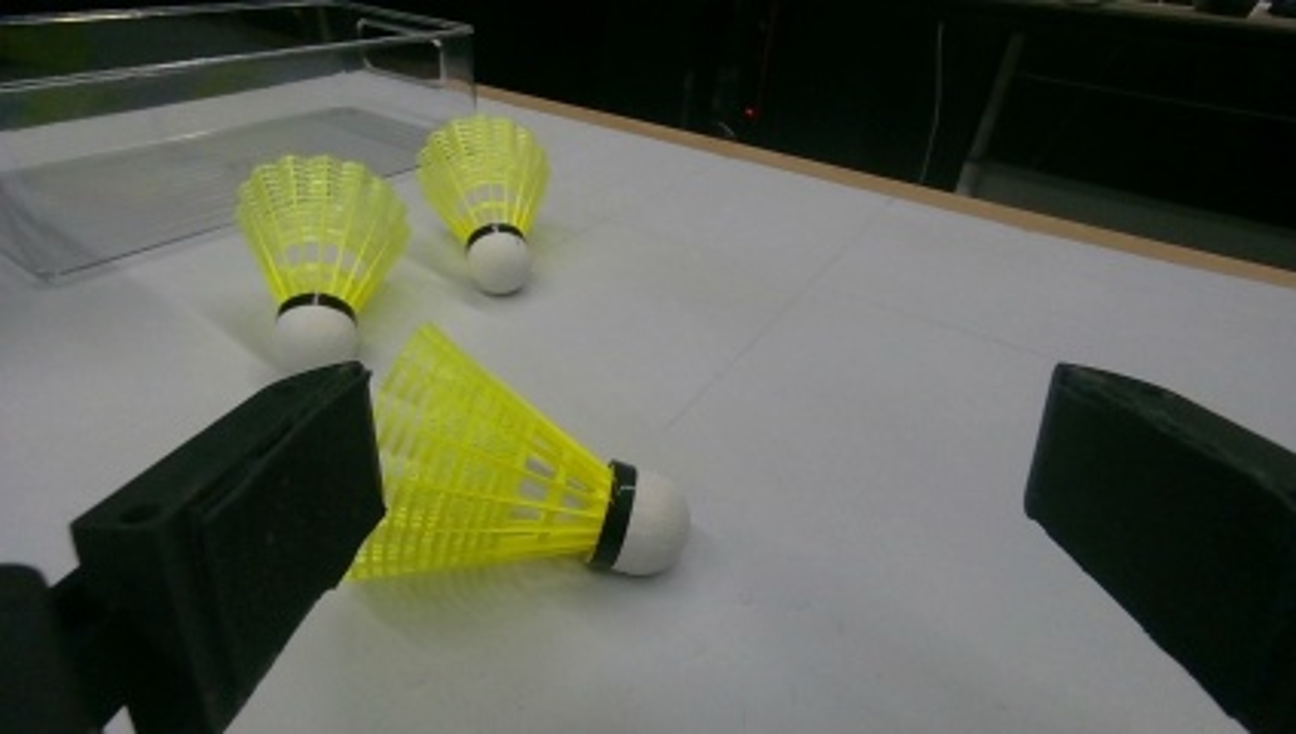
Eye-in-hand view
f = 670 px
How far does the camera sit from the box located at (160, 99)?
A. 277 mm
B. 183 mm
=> A.
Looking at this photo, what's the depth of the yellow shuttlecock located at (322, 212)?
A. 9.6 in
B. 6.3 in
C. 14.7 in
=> A.
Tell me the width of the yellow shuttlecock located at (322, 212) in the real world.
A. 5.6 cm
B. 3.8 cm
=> A.
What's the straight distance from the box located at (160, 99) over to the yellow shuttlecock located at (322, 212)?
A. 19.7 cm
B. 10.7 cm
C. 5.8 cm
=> B.
